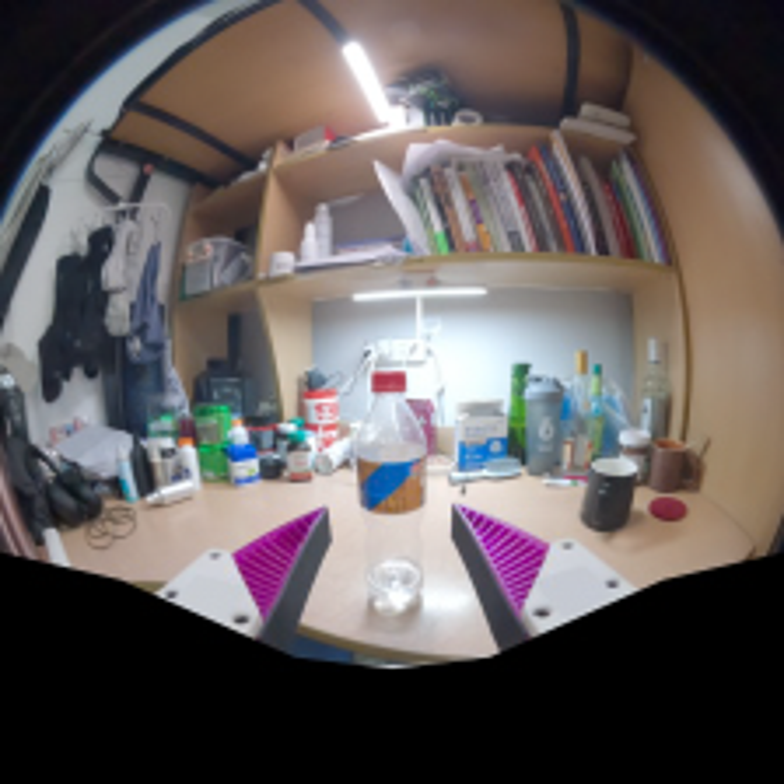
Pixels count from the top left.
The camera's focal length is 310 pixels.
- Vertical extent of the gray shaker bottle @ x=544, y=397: 0.21 m.
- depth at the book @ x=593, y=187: 0.46 m.
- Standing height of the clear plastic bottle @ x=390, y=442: 0.24 m.
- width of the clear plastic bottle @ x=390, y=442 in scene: 0.05 m.
